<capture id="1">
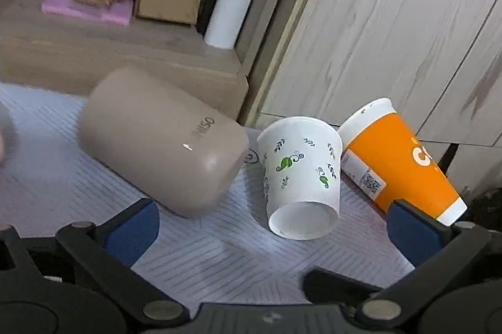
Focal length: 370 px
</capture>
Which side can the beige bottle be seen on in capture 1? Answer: left
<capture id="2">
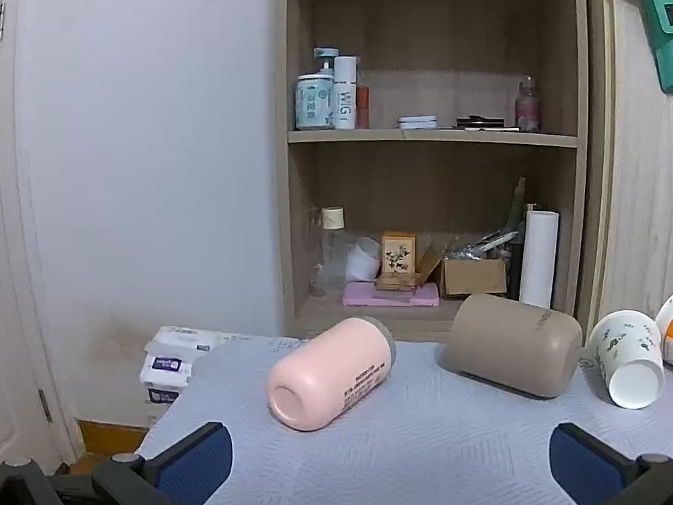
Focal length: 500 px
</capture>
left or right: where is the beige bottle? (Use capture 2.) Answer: right
